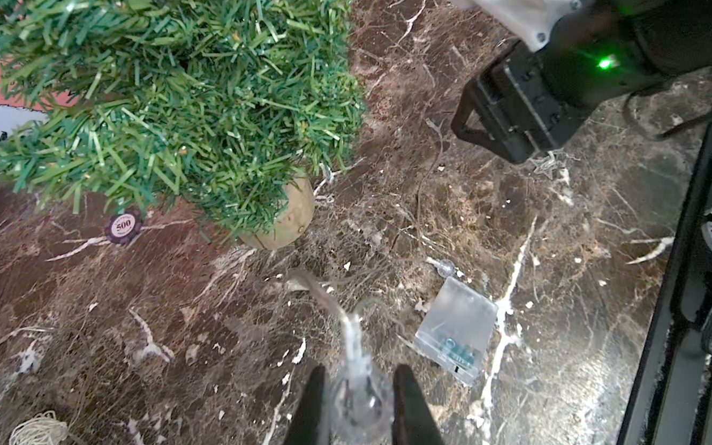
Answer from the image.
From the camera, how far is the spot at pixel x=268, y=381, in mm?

339 mm

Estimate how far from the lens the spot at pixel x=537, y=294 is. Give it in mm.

345 mm

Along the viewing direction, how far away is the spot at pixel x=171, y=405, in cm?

33.9 cm

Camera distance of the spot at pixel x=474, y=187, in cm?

39.5 cm

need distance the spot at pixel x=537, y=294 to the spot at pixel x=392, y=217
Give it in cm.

15.5 cm

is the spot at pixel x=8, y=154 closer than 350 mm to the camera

yes

